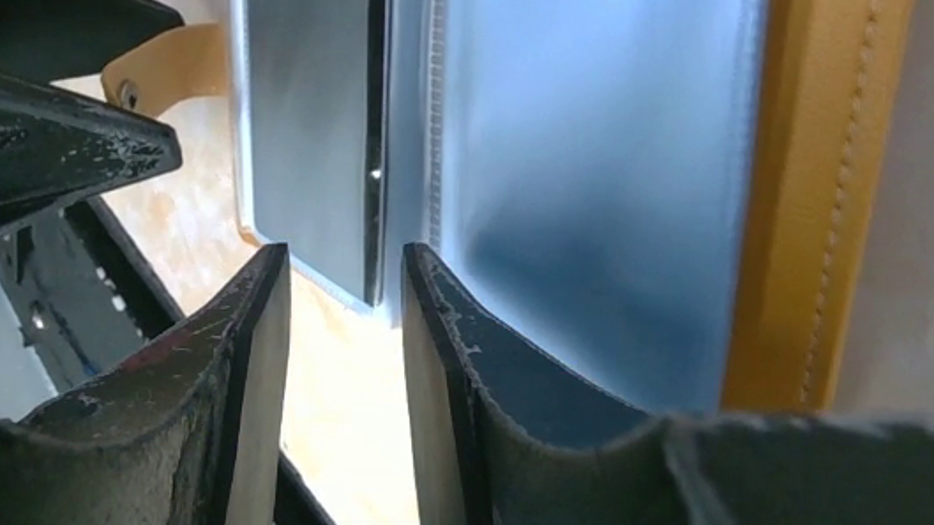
- Quick check: fingertips to the grey card near column 313, row 96, along the approach axis, how far?
- Around 39mm forward.
- How far are you from the holder near column 844, row 78? Measure from the fingertips.
- Looks like 89mm.
